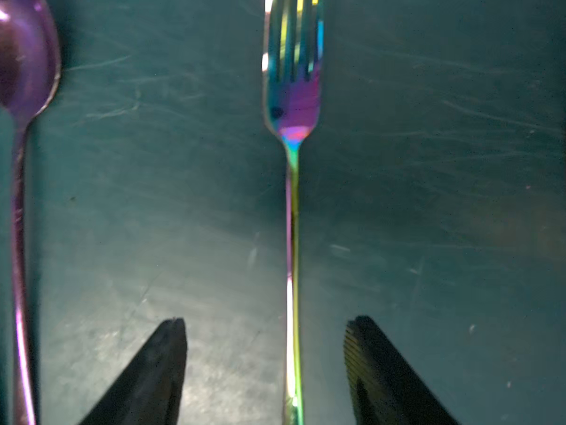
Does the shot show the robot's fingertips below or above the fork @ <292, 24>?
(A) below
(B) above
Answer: (A) below
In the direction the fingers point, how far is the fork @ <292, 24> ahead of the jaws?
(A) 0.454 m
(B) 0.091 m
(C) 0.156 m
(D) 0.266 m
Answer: (B) 0.091 m
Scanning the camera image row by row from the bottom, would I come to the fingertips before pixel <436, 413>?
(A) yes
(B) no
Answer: (B) no
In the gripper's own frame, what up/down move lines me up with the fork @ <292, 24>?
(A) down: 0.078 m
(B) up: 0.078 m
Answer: (B) up: 0.078 m
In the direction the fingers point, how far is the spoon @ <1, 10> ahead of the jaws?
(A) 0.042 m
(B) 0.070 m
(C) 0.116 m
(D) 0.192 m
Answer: (B) 0.070 m
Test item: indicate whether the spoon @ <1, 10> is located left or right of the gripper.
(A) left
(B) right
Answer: (A) left
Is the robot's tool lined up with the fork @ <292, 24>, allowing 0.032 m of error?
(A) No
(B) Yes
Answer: (A) No
